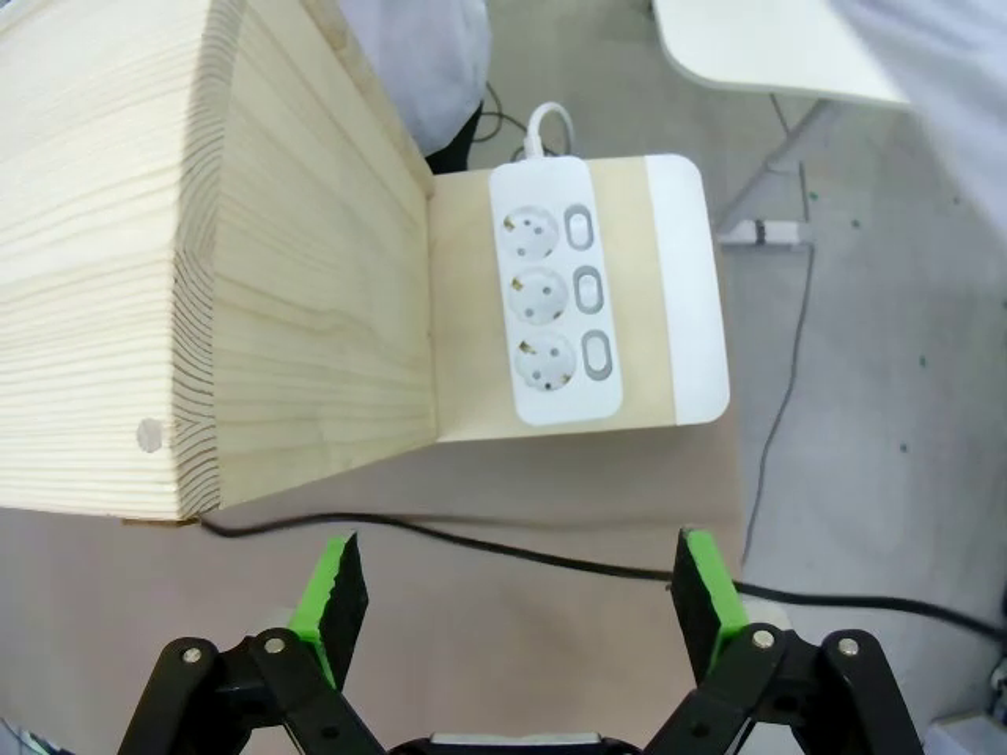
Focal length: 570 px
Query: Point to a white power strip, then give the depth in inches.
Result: column 553, row 291, 14.1 inches
